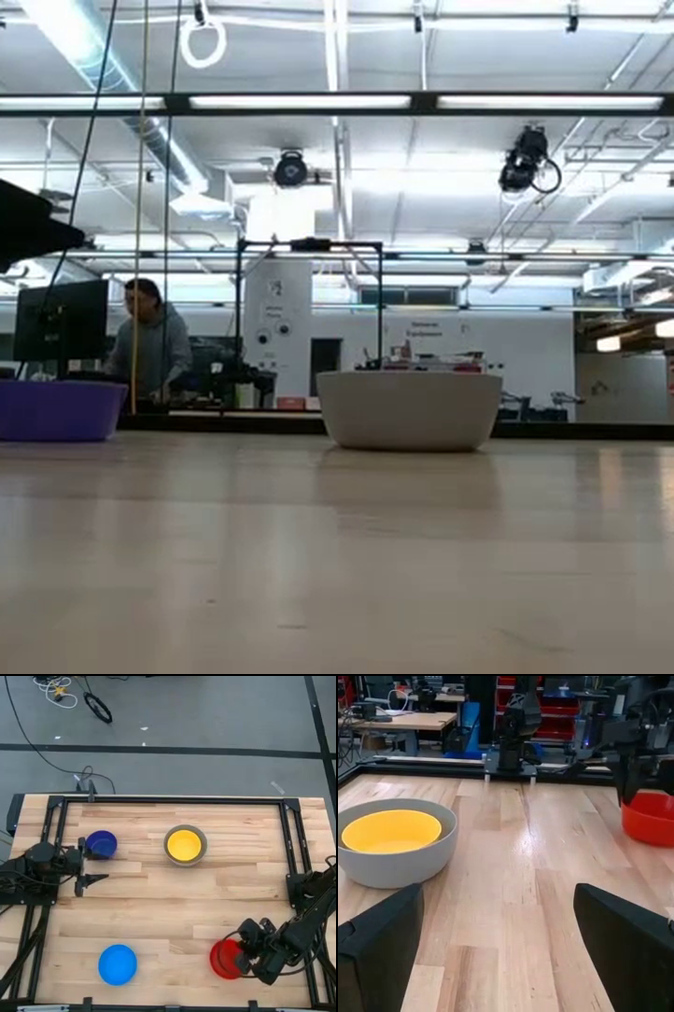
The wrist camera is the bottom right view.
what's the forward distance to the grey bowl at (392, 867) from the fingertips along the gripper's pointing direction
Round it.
20 centimeters
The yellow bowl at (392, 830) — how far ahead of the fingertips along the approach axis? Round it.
31 centimeters
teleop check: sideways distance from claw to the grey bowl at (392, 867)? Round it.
10 centimeters left
